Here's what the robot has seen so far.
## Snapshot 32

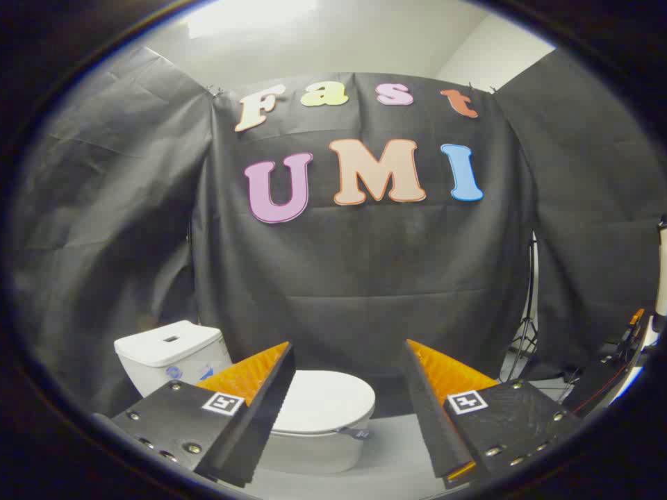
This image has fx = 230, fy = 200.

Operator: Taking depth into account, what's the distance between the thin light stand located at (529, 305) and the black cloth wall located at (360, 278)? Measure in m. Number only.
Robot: 0.797
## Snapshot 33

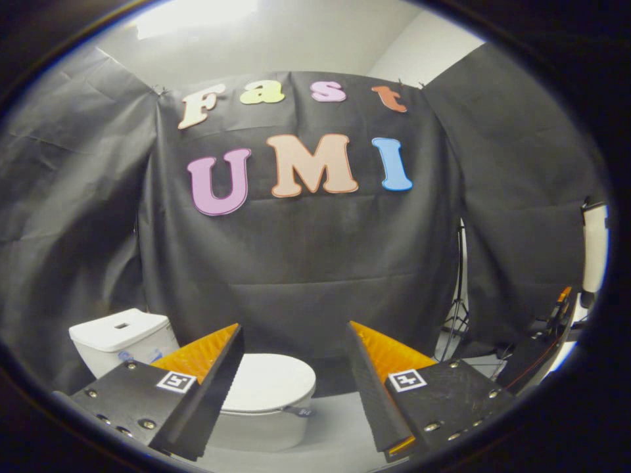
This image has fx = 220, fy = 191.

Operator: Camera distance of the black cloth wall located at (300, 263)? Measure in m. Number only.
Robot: 0.817
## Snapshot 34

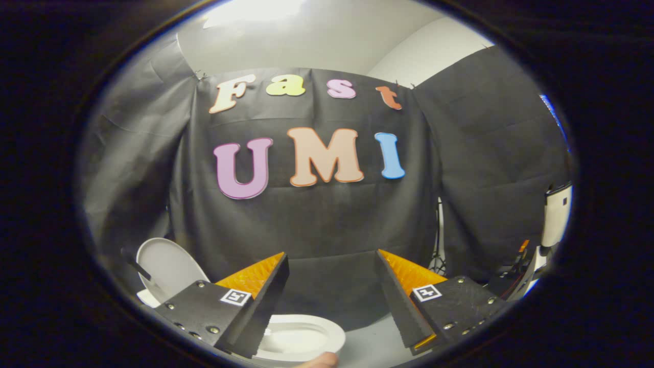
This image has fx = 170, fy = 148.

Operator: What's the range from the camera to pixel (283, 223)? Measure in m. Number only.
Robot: 0.691
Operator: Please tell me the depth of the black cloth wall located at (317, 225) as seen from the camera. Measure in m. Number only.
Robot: 0.713
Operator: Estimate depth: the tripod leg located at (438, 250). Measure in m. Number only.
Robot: 0.873
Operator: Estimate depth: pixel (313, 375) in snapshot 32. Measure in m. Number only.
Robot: 0.535
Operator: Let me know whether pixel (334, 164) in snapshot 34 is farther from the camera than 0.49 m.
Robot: Yes
